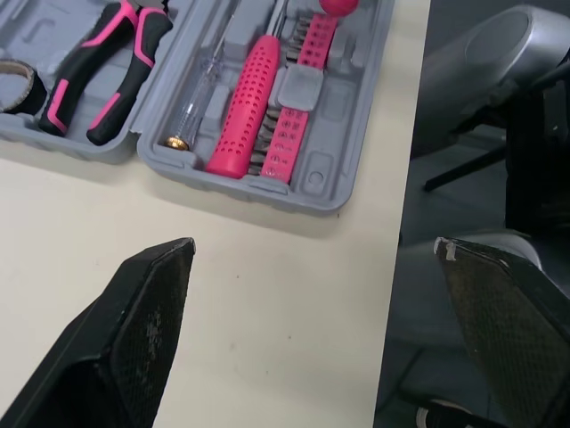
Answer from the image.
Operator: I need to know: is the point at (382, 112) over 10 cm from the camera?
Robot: Yes.
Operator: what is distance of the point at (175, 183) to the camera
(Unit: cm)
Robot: 20.6 cm.
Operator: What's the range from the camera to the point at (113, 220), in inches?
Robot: 7.8 in.
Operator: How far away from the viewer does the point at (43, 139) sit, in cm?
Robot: 19.6 cm.
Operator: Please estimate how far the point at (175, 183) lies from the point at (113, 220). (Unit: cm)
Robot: 4.0 cm.
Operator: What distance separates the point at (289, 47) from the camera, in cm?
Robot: 22.5 cm.
